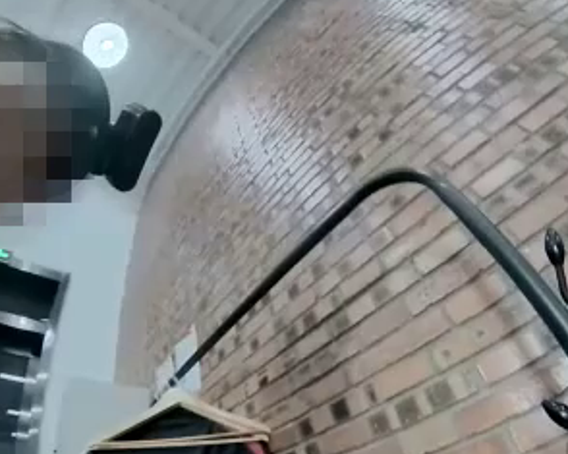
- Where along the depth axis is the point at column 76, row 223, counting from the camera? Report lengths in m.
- 3.08 meters from the camera.
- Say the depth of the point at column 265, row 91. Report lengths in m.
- Roughly 2.00 meters.
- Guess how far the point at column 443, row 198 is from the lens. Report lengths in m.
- It's roughly 0.36 meters from the lens.
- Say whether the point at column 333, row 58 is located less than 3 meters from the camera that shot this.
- Yes.
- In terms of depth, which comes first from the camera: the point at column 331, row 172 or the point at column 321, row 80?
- Looks like the point at column 331, row 172.
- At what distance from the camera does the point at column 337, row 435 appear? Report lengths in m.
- 0.51 meters from the camera.
